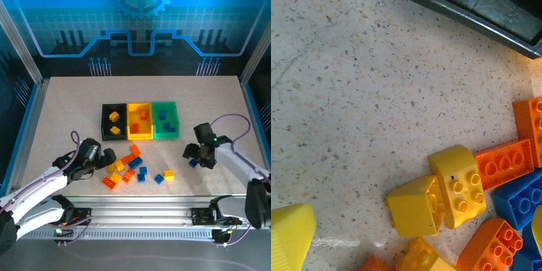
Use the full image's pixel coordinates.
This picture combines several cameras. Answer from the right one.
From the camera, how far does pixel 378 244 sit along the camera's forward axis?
0.533 ft

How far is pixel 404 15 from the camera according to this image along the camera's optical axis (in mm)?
165

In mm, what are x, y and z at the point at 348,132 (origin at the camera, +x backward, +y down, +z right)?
(-153, -2, -39)

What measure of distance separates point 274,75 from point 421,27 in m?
0.11

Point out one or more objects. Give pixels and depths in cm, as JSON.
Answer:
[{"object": "blue brick", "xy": [527, 194], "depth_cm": 18.6}]

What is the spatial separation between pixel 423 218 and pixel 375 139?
0.06m

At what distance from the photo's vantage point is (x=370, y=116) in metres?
0.16

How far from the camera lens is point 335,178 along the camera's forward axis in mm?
151

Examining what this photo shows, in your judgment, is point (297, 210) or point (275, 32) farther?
point (275, 32)

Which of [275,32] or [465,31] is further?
[465,31]

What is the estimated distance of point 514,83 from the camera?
0.672 feet

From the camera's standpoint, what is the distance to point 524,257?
19.6cm

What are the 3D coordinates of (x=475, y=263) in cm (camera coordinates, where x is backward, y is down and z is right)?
(-17.2, 10.3, 5.5)

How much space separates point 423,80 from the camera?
17.2cm

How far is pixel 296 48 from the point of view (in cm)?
14.1

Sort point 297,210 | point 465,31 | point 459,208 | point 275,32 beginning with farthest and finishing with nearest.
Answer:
point 465,31, point 459,208, point 275,32, point 297,210

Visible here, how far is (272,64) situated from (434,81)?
0.362 ft

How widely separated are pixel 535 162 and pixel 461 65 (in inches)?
4.41
